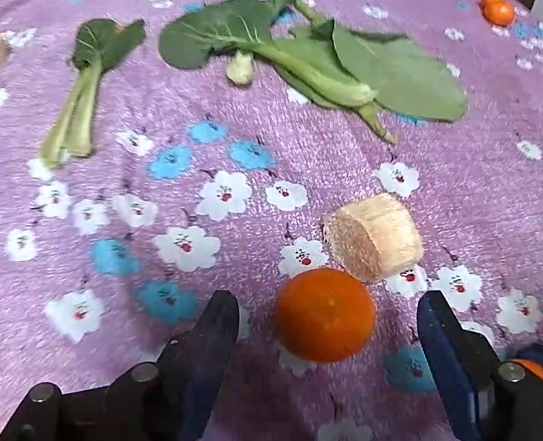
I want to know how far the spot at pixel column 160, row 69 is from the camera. 22.2 cm.
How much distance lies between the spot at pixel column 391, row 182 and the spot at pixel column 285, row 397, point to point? 11.5 cm.
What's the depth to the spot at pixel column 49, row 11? 27.9 cm.
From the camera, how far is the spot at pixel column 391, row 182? 18.0 cm.
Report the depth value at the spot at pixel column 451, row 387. 7.8 cm.
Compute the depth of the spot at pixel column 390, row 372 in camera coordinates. 12.8 cm.
